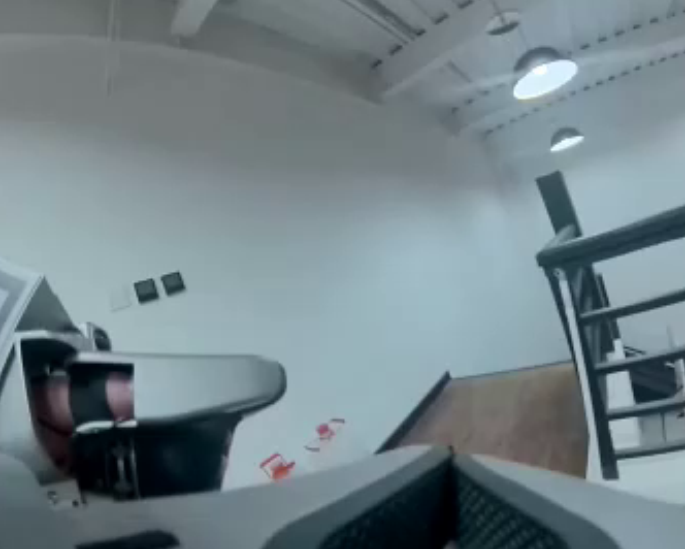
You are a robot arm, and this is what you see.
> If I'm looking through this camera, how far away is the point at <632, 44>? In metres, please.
It's roughly 2.366 m from the lens.
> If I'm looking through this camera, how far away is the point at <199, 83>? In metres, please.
It's roughly 1.813 m from the lens.
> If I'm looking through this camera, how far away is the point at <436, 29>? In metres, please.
It's roughly 2.380 m from the lens.
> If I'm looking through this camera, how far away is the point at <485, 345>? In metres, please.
It's roughly 3.421 m from the lens.
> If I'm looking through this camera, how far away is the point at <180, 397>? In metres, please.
It's roughly 0.165 m from the lens.
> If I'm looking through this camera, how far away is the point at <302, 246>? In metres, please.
It's roughly 2.058 m from the lens.
